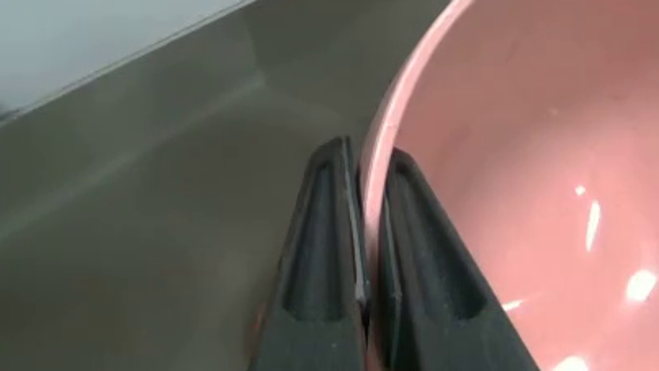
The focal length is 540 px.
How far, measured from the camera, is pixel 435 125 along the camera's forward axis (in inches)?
5.15

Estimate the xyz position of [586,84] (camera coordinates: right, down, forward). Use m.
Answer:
(0.070, -0.027, 0.144)

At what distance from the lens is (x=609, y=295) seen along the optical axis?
154mm

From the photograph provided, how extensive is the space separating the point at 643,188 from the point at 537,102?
4.2cm

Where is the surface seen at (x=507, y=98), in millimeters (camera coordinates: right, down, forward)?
(47, -23, 141)

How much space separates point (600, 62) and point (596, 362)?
0.082m

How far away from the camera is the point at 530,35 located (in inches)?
5.04

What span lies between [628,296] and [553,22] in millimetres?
83

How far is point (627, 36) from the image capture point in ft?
0.437

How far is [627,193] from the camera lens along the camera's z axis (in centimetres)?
15.4

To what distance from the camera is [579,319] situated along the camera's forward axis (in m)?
0.153

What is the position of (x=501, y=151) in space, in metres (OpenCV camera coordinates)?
(0.048, -0.009, 0.148)

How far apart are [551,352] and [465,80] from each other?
8.1cm

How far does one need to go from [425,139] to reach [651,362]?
0.089m

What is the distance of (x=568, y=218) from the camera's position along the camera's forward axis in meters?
0.154

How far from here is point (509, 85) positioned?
0.454ft

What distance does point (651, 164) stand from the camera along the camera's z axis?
0.497 ft
